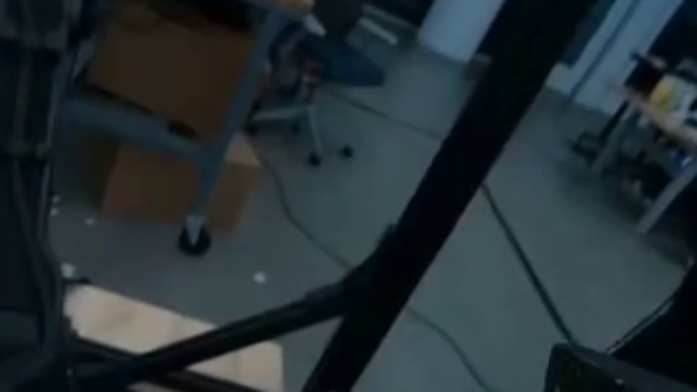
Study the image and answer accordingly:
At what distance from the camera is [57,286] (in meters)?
0.332

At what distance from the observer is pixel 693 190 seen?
511.4 cm

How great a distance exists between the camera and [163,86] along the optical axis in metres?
2.398

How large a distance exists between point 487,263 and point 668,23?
10.892 ft

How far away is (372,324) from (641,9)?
615.6cm

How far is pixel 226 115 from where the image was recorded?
8.090ft

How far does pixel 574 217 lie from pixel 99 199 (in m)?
3.483

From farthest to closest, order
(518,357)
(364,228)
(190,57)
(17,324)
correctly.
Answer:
(364,228)
(518,357)
(190,57)
(17,324)

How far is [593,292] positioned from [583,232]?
920mm

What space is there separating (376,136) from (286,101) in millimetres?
892

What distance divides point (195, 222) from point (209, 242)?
13.0 cm

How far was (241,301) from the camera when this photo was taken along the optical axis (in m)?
2.441

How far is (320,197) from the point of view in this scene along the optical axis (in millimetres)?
3524

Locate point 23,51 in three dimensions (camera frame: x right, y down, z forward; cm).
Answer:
(-17.9, -8.0, 36.1)

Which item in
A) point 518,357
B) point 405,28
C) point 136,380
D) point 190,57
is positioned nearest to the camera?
point 136,380

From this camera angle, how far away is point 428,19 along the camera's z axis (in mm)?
6010

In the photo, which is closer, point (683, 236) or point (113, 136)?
point (113, 136)

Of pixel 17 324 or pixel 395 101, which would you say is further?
pixel 395 101

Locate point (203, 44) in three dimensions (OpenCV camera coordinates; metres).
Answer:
(-0.503, -0.519, 2.340)

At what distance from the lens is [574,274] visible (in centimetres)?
402.5

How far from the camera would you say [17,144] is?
1.135 ft

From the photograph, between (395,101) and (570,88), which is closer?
(395,101)

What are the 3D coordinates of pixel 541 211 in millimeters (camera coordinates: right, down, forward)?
(1279, 117, 4752)
